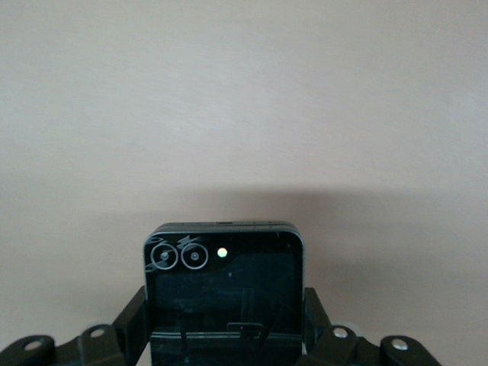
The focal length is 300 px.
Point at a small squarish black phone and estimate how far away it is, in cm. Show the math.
Pixel: (224, 281)
Edges: (146, 293), (303, 293)
Apparent size = 303 - 146 = 157 px
Physical size ≈ 6.9 cm
Distance from the camera = focal length · physical size / apparent size = 300 · 6.9 / 157 = 13.2 cm
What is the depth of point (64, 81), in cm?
22.0
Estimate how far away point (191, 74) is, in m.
0.22
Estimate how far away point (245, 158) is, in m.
0.22
